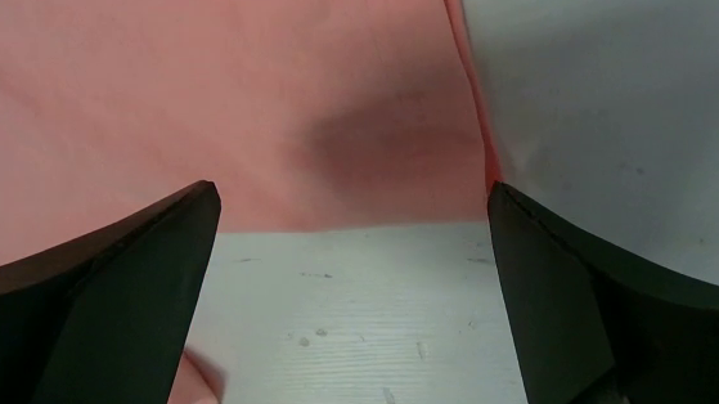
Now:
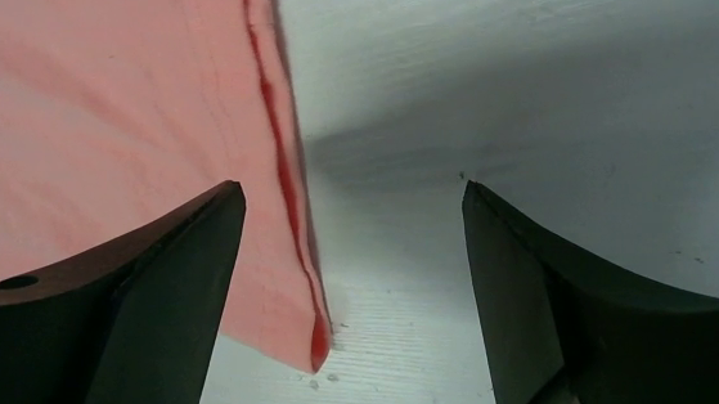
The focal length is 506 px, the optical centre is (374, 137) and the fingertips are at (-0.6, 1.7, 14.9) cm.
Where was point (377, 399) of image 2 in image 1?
[364, 348]
